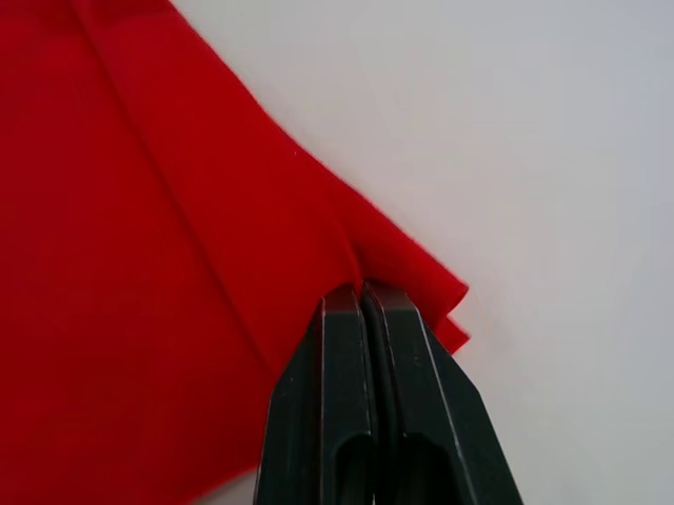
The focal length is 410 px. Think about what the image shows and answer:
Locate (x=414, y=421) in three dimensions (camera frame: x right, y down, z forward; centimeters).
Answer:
(1.0, 2.3, 5.5)

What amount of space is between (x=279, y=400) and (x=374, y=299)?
2.6cm

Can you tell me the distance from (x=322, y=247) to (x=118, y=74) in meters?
0.101

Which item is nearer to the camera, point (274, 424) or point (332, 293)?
point (274, 424)

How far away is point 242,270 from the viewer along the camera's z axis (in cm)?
10.4

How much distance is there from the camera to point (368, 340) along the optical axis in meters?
0.072

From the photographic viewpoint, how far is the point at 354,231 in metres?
0.100

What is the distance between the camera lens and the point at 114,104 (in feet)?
0.452

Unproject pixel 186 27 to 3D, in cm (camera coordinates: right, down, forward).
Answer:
(-5.6, -8.2, 15.2)

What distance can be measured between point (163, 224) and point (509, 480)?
0.101 metres

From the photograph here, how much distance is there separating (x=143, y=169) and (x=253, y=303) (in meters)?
0.058

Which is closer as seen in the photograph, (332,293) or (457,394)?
(457,394)

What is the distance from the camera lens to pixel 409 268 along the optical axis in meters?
0.094

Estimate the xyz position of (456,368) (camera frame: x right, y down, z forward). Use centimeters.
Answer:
(1.8, 1.8, 6.3)

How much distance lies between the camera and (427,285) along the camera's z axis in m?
0.093

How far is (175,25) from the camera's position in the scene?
15.1cm

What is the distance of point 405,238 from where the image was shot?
0.100 meters

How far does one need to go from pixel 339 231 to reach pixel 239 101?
6.2 centimetres

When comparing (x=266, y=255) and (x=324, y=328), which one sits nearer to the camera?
(x=324, y=328)

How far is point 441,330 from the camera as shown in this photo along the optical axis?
0.105m

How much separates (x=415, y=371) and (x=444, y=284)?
0.118 feet
